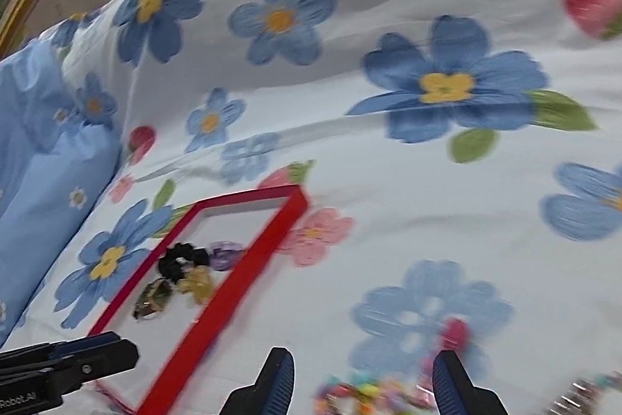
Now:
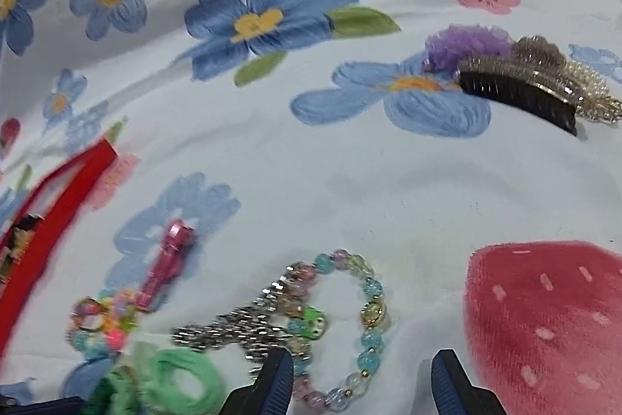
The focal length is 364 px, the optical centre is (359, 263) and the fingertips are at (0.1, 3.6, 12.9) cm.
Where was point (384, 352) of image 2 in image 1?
out of view
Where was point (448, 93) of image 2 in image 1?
out of view
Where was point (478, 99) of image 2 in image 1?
out of view
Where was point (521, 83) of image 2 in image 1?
out of view
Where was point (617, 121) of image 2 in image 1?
out of view
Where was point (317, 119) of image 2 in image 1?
[572, 234]
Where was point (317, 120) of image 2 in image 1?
[572, 234]
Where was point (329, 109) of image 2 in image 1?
[582, 225]
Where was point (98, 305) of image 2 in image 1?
[354, 391]
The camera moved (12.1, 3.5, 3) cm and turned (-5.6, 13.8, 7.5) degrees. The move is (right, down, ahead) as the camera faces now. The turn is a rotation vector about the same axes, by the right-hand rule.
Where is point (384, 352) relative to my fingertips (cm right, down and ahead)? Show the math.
Same point in image 1: out of view, so can't triangulate
Depth by eye: about 13.2 cm
Right of the camera = (x - centre x) * depth / focal length = (384 - 359) * 13.2 / 364 = 0.9 cm
Down from the camera = (y - centre y) * depth / focal length = (352 - 263) * 13.2 / 364 = 3.2 cm
From the fingertips = (right, down, depth) - fingertips = (0.9, 3.2, 13.2) - (0.1, 3.6, 12.9) = (0.8, -0.4, 0.3) cm
Between the fingers? yes
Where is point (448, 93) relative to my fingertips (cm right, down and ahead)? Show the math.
Same point in image 1: out of view, so can't triangulate
Depth by eye: about 21.7 cm
Right of the camera: about 5.9 cm
Down from the camera: about -11.3 cm
From the fingertips = (right, down, depth) - fingertips = (5.9, -11.3, 21.7) - (0.1, 3.6, 12.9) = (5.8, -14.9, 8.8) cm
Between the fingers? no
